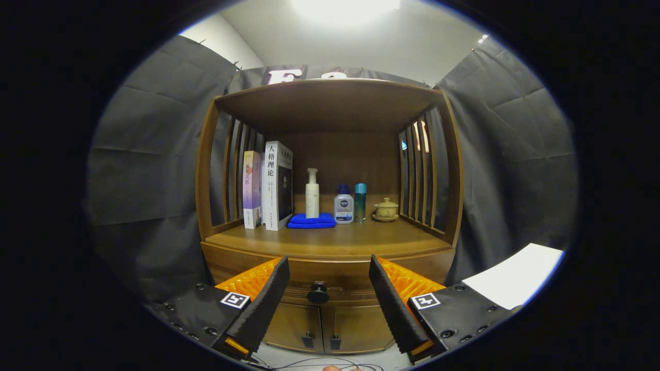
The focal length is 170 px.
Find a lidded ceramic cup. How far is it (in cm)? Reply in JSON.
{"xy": [386, 209], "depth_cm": 51.3}
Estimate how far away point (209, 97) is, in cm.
72.6
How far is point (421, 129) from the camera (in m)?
0.42
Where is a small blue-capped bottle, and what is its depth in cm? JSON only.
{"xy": [343, 205], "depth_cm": 50.3}
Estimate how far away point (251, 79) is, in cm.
97.4
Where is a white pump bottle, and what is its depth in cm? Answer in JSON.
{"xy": [312, 195], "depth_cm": 51.1}
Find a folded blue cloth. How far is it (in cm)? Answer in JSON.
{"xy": [311, 222], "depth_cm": 45.5}
